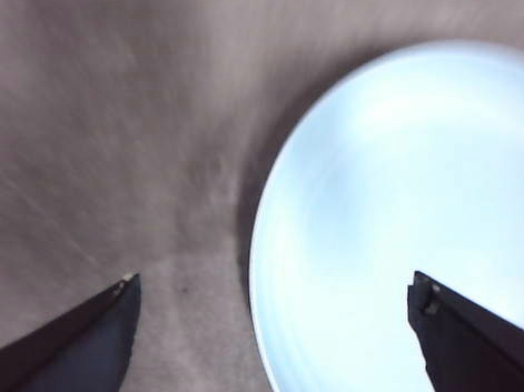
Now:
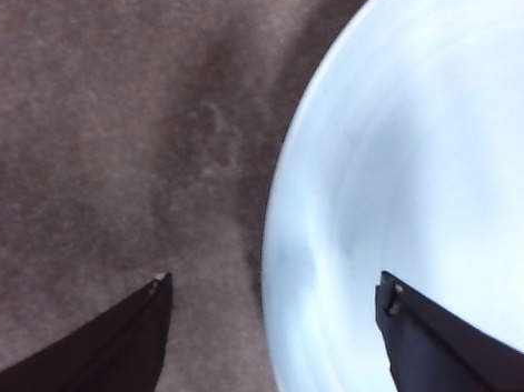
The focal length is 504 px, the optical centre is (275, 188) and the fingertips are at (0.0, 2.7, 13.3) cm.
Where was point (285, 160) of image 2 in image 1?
[268, 190]
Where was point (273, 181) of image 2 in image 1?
[258, 205]
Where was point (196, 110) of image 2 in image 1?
[209, 158]
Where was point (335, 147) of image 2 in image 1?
[301, 184]
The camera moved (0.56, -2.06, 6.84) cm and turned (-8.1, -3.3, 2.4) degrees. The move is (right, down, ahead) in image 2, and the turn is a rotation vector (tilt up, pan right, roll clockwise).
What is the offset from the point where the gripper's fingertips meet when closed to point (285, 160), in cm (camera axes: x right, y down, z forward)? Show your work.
Same point in image 1: (268, 190)
Lens distortion: small
Without the rotation = (268, 190) rotated by (8.1, 3.3, -2.4) degrees = (296, 118)
Disparity in y = 118 - 160 = -42 px
Pixels from centre = 118 - 188 = -70 px
Depth = (focal length · move down - pixels from centre · move ahead) / disparity = (504 · (-2.06) - (-70) · 6.84) / (-42) = (-1038.24 - (-478.8)) / (-42) = -559.44 / (-42) = 13.3 cm
Right of the camera = (x - centre x) · depth / focal length = (285 - 275) · 13.3 / 504 = 0.3 cm
Down from the camera = (y - centre y) · depth / focal length = (160 - 188) · 13.3 / 504 = -0.7 cm
Offset = (right, down, depth) - fingertips = (0.3, -0.7, 13.3) - (0.0, 2.7, 13.3) = (0.3, -3.4, 0.0) cm
Between the fingers? no
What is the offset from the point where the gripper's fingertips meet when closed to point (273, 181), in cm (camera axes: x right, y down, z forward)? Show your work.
Same point in image 1: (258, 205)
Lens distortion: small
Without the rotation = (258, 205) rotated by (8.1, 3.3, -2.4) degrees = (286, 134)
Disparity in y = 134 - 181 = -47 px
Pixels from centre = 134 - 188 = -54 px
Depth = (focal length · move down - pixels from centre · move ahead) / disparity = (504 · (-2.06) - (-54) · 6.84) / (-47) = (-1038.24 - (-369.36)) / (-47) = -668.88 / (-47) = 14.2 cm
Right of the camera = (x - centre x) · depth / focal length = (273 - 275) · 14.2 / 504 = -0.1 cm
Down from the camera = (y - centre y) · depth / focal length = (181 - 188) · 14.2 / 504 = -0.2 cm
Offset = (right, down, depth) - fingertips = (-0.1, -0.2, 14.2) - (0.0, 2.7, 13.3) = (-0.1, -2.9, 0.9) cm
Between the fingers? no
